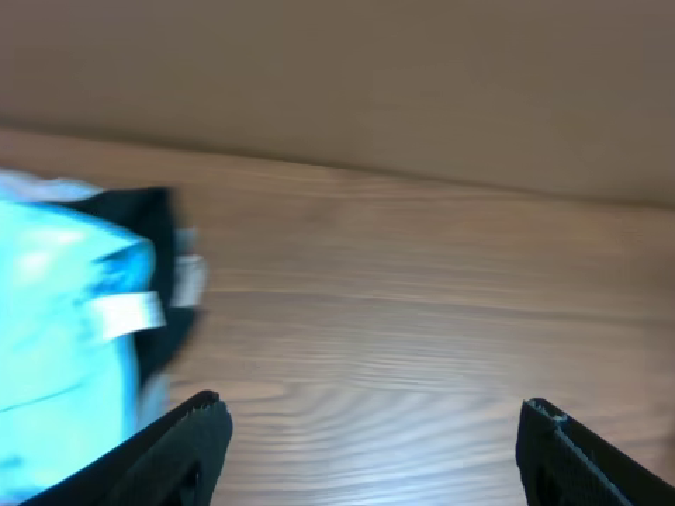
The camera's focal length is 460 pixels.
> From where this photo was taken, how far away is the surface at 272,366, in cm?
approx. 40.6 centimetres
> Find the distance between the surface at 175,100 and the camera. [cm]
approx. 46.6 centimetres
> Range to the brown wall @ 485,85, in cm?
approx. 40.9 centimetres
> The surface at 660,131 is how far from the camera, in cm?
approx. 44.1 centimetres
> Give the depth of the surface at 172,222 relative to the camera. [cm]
approx. 36.3 centimetres
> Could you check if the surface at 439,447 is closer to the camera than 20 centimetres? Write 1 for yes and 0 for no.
0
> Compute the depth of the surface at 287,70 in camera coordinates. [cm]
approx. 41.9 centimetres
